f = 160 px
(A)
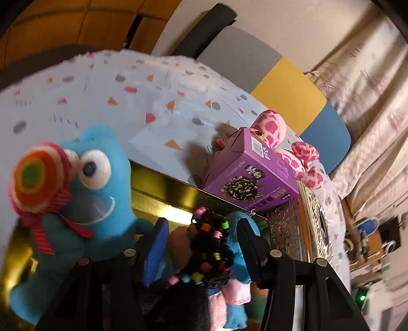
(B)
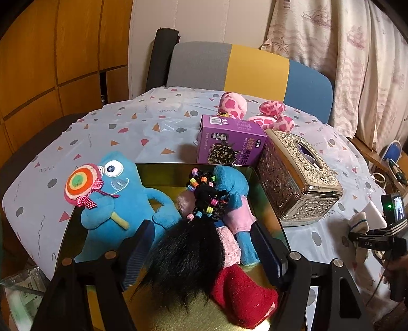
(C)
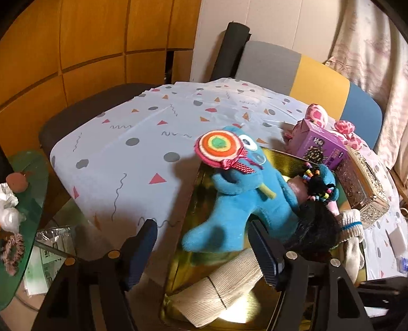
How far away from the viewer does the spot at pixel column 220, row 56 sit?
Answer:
~1015mm.
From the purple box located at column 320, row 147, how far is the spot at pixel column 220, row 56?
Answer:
~1081mm.
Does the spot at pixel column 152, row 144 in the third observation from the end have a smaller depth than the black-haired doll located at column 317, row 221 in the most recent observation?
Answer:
No.
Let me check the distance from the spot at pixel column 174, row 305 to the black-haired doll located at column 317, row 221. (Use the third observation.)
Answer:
~178mm.
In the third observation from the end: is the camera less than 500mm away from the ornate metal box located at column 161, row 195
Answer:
Yes.
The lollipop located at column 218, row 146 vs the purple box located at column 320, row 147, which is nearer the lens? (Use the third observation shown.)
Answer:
The lollipop.
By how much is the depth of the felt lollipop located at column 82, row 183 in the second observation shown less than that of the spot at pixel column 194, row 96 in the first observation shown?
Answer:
271mm.
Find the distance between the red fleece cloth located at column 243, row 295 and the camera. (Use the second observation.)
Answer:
~127mm.
